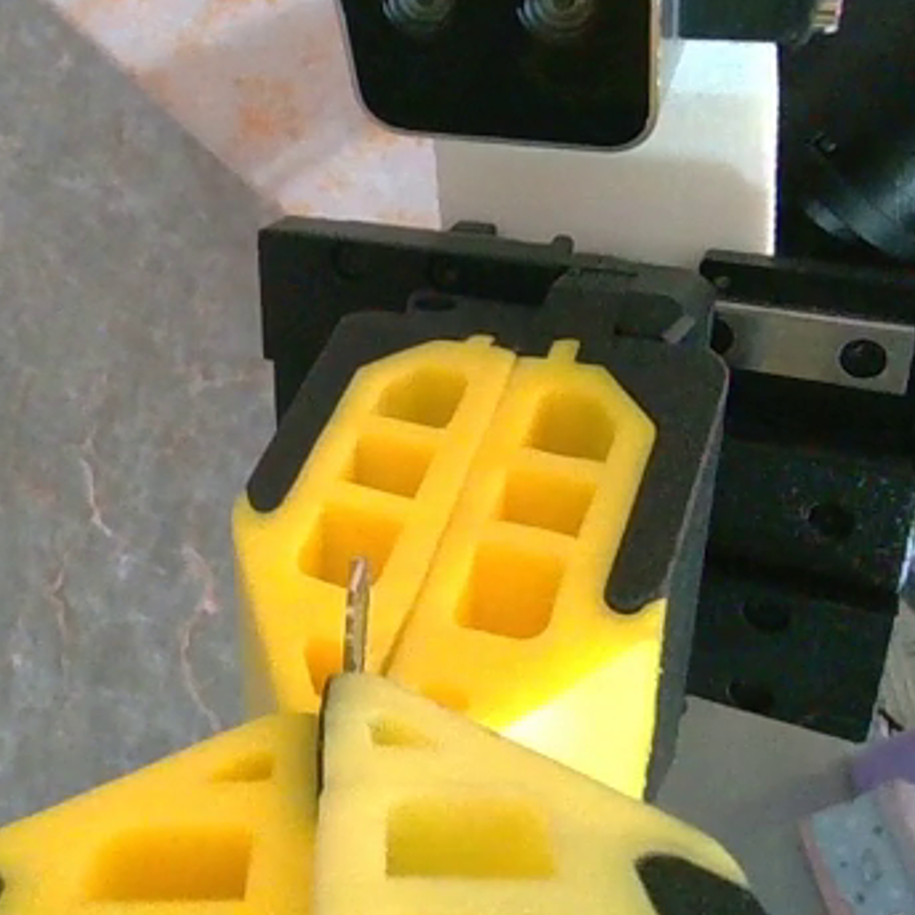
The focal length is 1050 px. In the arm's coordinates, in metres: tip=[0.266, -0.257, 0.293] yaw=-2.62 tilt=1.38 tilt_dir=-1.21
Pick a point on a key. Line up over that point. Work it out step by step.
Key: at (355, 621)
Where the gripper would land: below the picture
Gap right in the picture: about 0.004 m
Gap up in the picture: about 0.013 m
Picture right, in the arm's axes = (cos(yaw), sin(yaw)) = (cos(-2.62), sin(-2.62)) = (-0.867, -0.498)
Picture up, in the arm's axes = (-sin(yaw), cos(yaw)) = (0.498, -0.867)
Move = gap right * picture right + gap up * picture up = 0.004 * (-0.867, -0.498) + 0.013 * (0.498, -0.867) = (0.003, -0.013) m
New position = tip + move = (0.266, -0.257) + (0.003, -0.013) = (0.269, -0.270) m
Length of the move = sqrt(0.003^2 + (-0.013)^2) = 0.013 m
Lined up before the move (within 0.02 m)? 0.013 < 0.02, so yes
